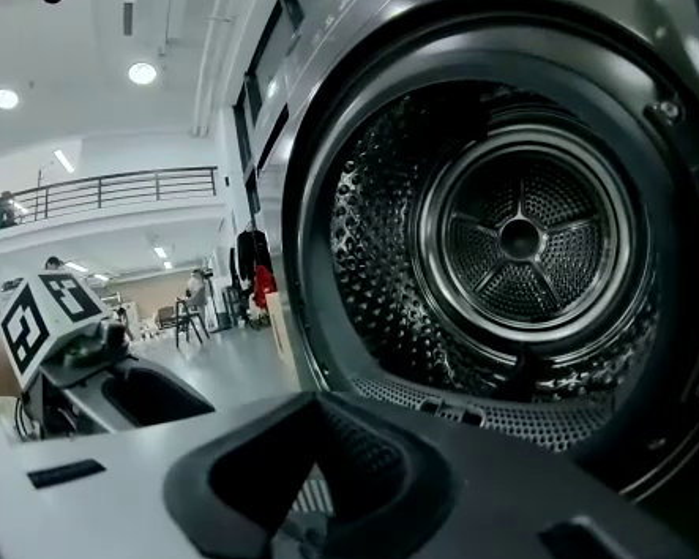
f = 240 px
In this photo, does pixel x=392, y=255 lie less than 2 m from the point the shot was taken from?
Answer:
yes
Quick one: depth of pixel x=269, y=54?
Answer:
about 2.73 m
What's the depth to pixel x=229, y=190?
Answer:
about 3.88 m
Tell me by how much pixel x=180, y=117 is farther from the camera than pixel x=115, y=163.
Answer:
about 0.65 m
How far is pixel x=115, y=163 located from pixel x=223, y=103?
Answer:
about 2.66 m
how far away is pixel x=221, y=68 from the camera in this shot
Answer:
about 3.11 m
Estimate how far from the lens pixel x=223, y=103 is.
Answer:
about 3.71 m
